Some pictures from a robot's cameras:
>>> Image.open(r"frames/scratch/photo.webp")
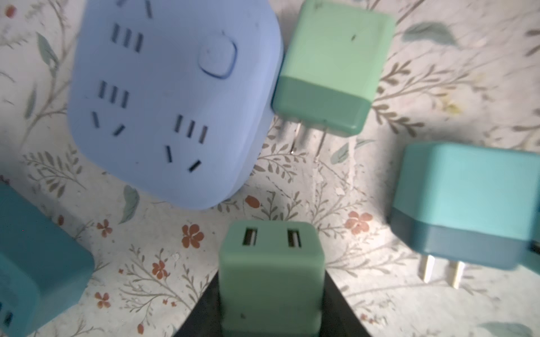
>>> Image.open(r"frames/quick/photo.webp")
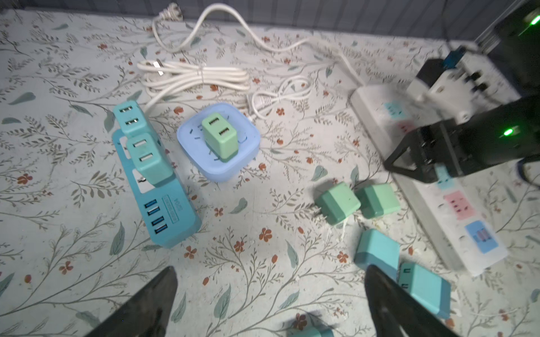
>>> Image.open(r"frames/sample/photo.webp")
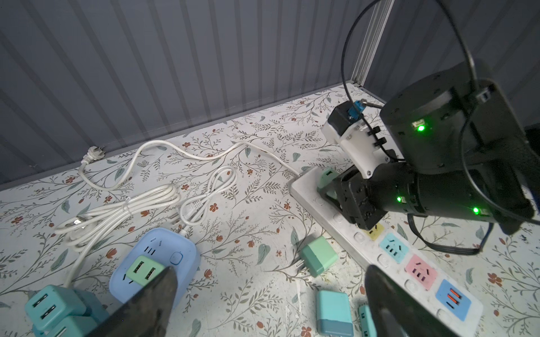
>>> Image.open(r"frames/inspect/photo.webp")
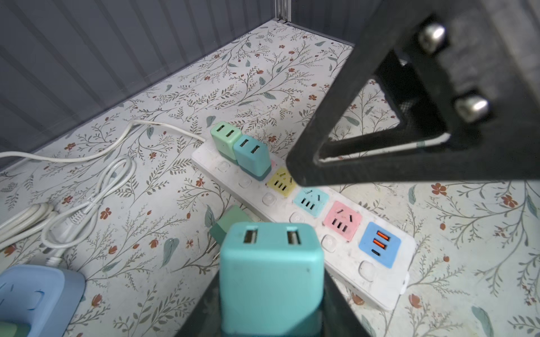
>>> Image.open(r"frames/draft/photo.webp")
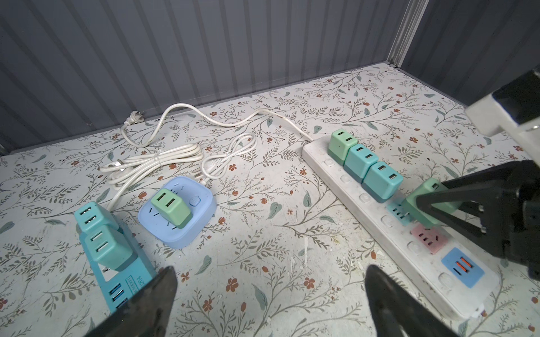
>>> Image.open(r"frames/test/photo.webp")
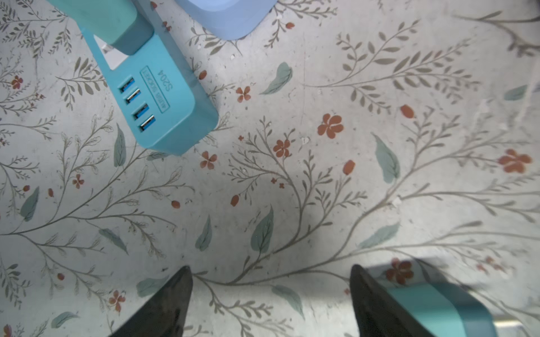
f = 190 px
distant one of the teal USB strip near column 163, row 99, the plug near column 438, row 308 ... The teal USB strip.
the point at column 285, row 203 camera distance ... 134 millimeters.
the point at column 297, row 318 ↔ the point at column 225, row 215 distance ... 81 millimeters.
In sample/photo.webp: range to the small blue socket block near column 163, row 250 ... 286 millimeters.
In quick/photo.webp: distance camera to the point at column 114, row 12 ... 424 millimeters.
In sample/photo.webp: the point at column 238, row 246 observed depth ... 324 millimeters.
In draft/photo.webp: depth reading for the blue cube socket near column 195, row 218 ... 289 millimeters.
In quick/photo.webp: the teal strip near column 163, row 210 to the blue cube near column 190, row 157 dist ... 73 millimeters.
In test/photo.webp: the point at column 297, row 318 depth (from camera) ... 128 millimeters.
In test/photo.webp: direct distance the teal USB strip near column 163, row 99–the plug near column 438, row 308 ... 187 millimeters.
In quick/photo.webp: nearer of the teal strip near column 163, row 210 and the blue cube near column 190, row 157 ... The teal strip.
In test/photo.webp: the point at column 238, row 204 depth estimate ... 141 millimeters.
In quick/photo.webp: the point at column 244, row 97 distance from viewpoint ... 346 millimeters.
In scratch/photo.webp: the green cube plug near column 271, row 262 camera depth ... 67 millimeters.
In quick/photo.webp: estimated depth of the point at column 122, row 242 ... 224 millimeters.
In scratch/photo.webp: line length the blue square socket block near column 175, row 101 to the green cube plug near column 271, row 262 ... 76 millimeters.
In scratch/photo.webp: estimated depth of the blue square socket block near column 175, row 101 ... 86 millimeters.
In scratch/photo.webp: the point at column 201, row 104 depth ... 85 millimeters.
